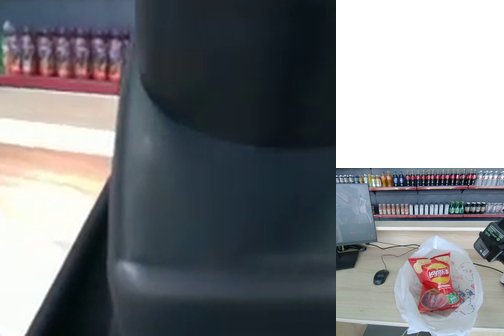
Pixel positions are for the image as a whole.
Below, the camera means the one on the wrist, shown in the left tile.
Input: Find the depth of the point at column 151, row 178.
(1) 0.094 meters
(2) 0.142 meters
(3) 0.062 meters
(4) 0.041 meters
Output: 3
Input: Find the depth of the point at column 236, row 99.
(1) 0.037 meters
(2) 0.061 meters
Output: 2
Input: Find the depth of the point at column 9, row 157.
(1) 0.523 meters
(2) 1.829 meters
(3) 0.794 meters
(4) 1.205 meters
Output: 1
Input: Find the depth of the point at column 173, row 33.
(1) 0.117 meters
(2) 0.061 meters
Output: 2
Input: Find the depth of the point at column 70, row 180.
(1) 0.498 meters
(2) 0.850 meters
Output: 1
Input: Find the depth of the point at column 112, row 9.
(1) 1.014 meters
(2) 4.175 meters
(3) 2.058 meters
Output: 3
